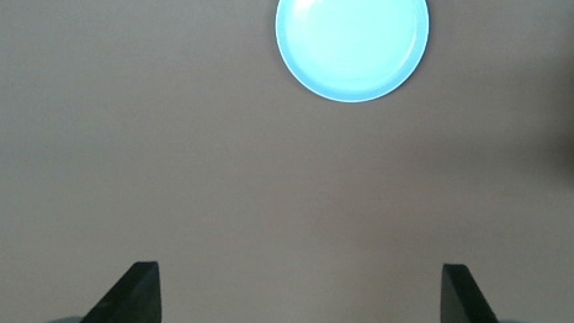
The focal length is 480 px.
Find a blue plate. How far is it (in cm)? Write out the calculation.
Position in the image: (352, 9)
Edges: (276, 24), (428, 24)
Apparent size = 428 - 276 = 152 px
Real size ≈ 18.4 cm
Distance = focal length · real size / apparent size = 480 · 18.4 / 152 = 58.1 cm
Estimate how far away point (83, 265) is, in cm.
68.7
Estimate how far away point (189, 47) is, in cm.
61.8
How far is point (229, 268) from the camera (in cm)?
66.9
